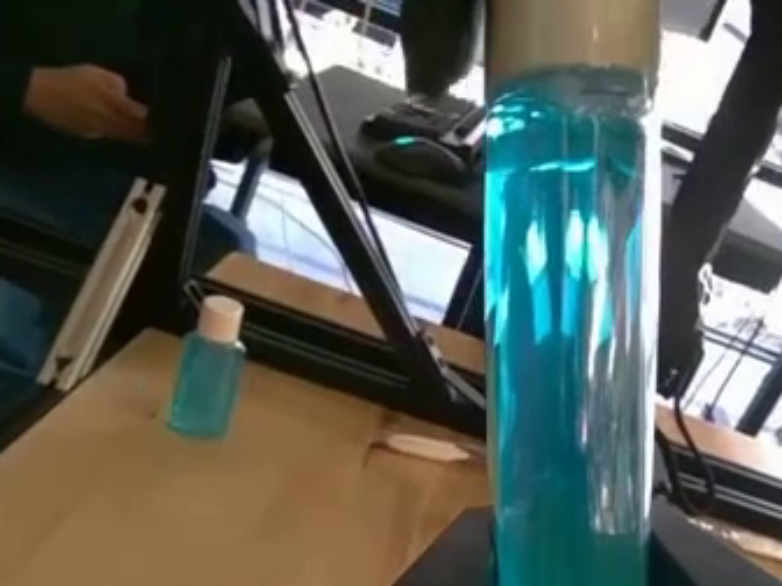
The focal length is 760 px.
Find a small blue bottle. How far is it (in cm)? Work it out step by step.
Position in the image: (569, 359)
Edge pixels: (487, 339), (655, 339)
Apparent size = 655 - 487 = 168 px
Real size: about 2.0 cm
Depth = focal length * real size / apparent size = 760 * 2.0 / 168 = 9.0 cm
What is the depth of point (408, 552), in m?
0.454
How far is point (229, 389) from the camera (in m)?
0.463
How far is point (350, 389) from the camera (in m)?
0.577
